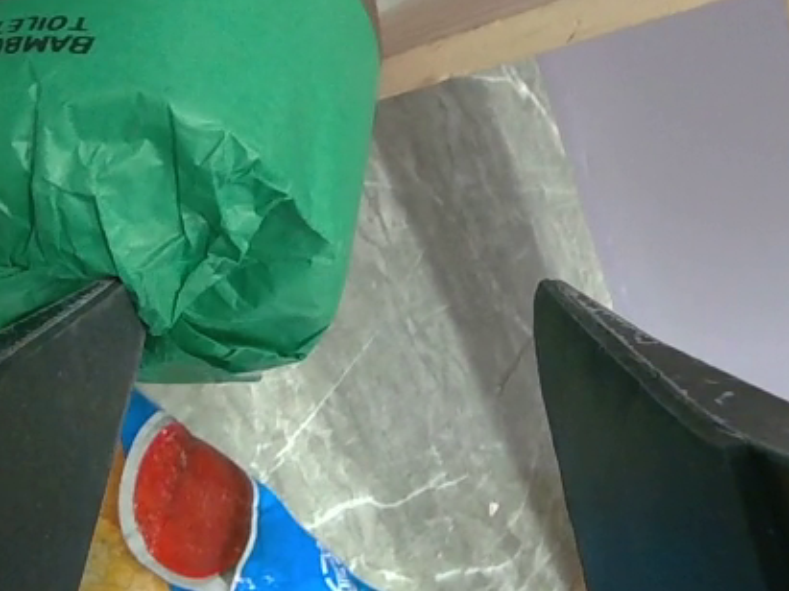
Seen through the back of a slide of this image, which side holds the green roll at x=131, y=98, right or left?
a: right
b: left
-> a
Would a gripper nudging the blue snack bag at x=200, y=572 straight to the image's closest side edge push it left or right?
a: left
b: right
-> a
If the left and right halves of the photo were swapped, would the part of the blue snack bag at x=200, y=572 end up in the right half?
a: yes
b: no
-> a
